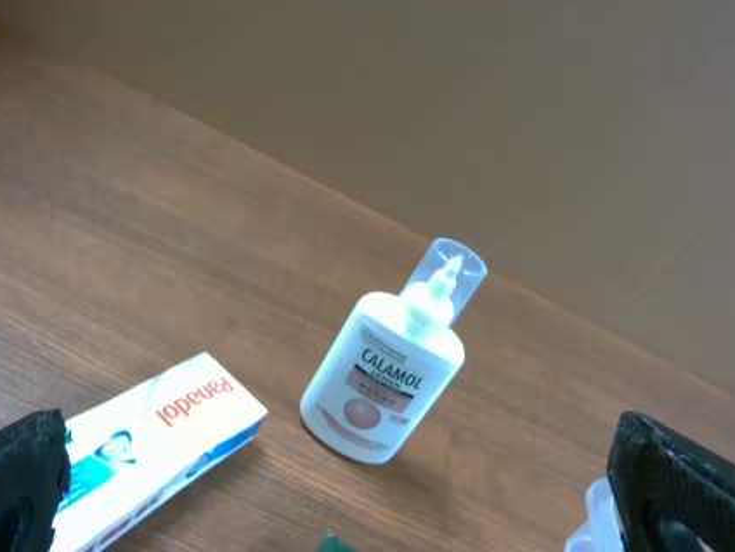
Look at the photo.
So is the bottle left of the fingers, or right of them? right
Forward distance along the tool axis, fingertips to the bottle in centimetres? 15.9
Determine whether the Panadol box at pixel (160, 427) is within 30 cm of the end-effector fingertips. yes
